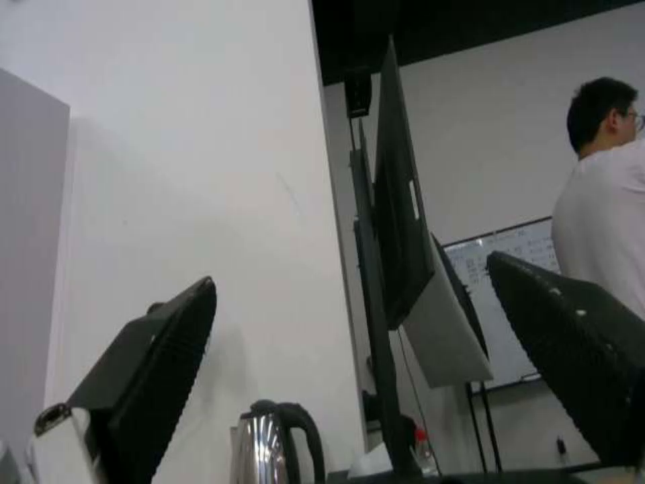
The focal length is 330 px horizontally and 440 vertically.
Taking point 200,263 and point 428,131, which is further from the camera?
point 428,131

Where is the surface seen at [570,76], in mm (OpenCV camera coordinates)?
(2625, -1327, 3437)

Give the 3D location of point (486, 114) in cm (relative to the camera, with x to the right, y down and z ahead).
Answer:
(173.7, -102.9, 345.4)

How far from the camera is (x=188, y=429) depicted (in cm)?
86.2

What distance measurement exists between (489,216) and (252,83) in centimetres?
284.8

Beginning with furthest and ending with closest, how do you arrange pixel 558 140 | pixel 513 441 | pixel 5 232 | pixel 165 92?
pixel 558 140
pixel 513 441
pixel 165 92
pixel 5 232

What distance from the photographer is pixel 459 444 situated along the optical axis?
2628mm

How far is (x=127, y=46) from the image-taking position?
3.793ft

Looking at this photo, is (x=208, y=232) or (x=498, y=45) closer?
(x=208, y=232)

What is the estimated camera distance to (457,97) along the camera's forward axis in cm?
353.4

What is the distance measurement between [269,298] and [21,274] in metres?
0.68

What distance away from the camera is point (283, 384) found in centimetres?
85.8

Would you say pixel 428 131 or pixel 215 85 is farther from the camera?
pixel 428 131

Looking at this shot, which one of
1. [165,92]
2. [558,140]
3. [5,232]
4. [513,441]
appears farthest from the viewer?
[558,140]

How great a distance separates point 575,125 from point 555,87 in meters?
2.80

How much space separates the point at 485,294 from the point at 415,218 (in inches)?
80.16

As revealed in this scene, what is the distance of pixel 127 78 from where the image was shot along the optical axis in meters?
1.13

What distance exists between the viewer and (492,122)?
3.43 metres

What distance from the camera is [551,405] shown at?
101.09 inches

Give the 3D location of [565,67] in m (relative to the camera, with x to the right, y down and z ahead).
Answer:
(2.592, -1.415, 3.469)

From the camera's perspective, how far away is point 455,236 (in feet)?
10.52

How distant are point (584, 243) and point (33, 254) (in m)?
1.72

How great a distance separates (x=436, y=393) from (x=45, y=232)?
269.3 centimetres
